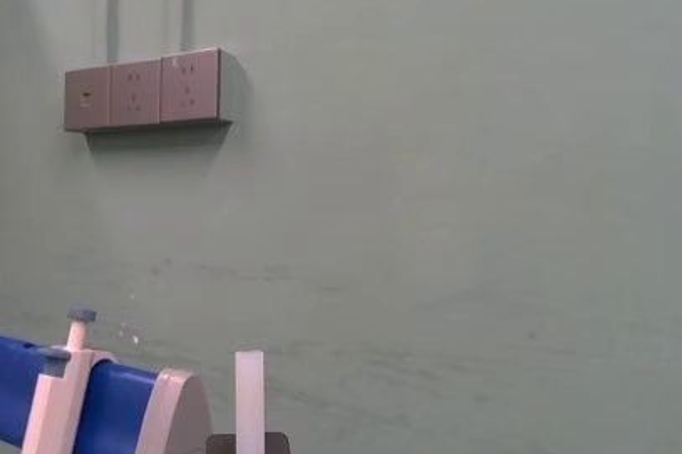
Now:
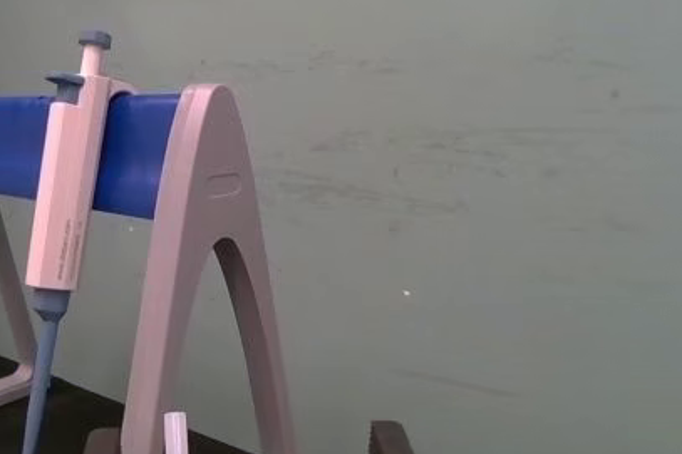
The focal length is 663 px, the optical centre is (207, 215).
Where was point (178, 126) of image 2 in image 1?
[152, 411]
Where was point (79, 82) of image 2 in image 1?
[66, 357]
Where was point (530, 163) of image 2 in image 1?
[462, 387]
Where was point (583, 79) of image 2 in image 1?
[505, 318]
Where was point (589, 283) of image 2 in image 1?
out of view
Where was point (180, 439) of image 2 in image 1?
out of view
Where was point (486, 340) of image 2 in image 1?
out of view
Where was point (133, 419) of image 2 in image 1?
out of view
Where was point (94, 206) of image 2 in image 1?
out of view
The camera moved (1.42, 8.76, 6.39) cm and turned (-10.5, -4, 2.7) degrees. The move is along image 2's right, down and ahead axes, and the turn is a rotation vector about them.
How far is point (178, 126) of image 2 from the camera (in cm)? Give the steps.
Match in image 1: (152, 411)
Lens distortion: small
With the camera's turn undone = (152, 411) rotated by (10.5, 4, -2.7) degrees = (206, 285)
Parallax in y = 285 - 126 = 159 px
Pixels from centre = 285 - 215 = 70 px
Depth = (focal length * move down - pixels from centre * move ahead) / parallax = (663 * 8.76 - 70 * 6.39) / 159 = (5807.88 - 447.3) / 159 = 5360.58 / 159 = 33.7 cm
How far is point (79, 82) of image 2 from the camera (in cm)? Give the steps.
Match in image 1: (66, 357)
Lens distortion: small
With the camera's turn undone = (66, 357) rotated by (10.5, 4, -2.7) degrees = (120, 238)
Parallax in y = 238 - 82 = 156 px
Pixels from centre = 238 - 215 = 23 px
Depth = (focal length * move down - pixels from centre * move ahead) / parallax = (663 * 8.76 - 23 * 6.39) / 156 = (5807.88 - 146.97) / 156 = 5660.91 / 156 = 36.3 cm
